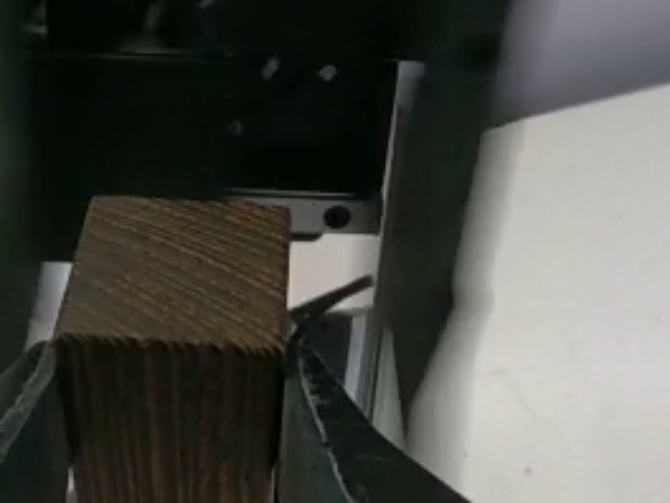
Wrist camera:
The point at x=222, y=250 sits fourteen centimetres from the camera.
From the lens, the point at x=13, y=171 is about seventeen centimetres away.
The point at x=549, y=204 sits sixty-six centimetres from the camera.
Between the point at x=549, y=494 and the point at x=34, y=207, the greater distance from the camera belongs to the point at x=549, y=494.
Along the camera's viewing axis, the point at x=153, y=36 is nineteen centimetres out.
The distance between the lens and the point at x=468, y=168 is seventeen centimetres.
